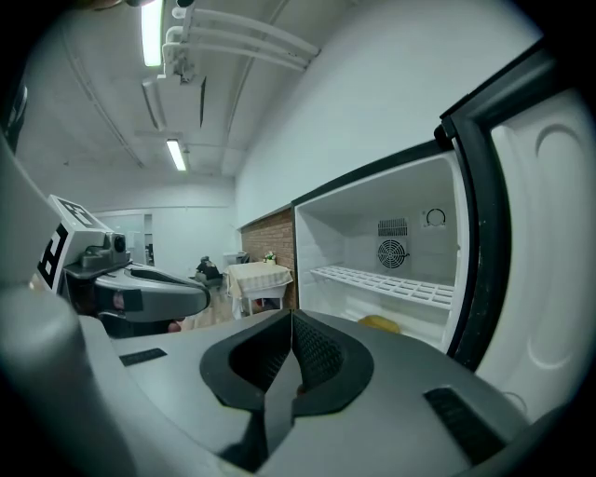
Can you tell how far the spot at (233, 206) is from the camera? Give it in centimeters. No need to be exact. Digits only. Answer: 403
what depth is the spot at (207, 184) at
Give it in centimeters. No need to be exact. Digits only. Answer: 364
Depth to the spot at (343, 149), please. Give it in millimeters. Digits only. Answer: 728
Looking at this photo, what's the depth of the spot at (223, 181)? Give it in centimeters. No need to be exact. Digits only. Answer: 388
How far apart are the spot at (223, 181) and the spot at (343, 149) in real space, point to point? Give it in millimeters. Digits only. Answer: 4264
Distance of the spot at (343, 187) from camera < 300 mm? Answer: yes
